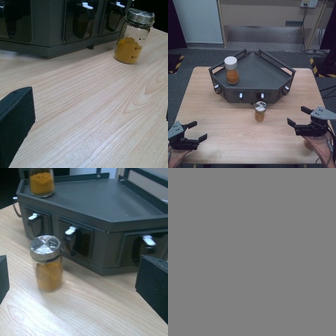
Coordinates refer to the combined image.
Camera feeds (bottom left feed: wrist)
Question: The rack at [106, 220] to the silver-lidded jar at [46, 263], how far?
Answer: About 14.2 centimetres

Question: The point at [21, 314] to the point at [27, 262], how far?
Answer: About 16.6 centimetres

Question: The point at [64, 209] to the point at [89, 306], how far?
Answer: About 22.0 centimetres

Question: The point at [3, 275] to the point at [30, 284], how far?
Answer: About 30.7 centimetres

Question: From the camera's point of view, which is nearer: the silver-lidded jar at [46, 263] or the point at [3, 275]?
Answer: The point at [3, 275]

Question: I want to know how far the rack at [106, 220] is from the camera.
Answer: About 29.5 centimetres

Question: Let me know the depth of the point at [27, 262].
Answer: About 43.2 centimetres

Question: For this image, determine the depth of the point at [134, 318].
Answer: About 32.5 centimetres

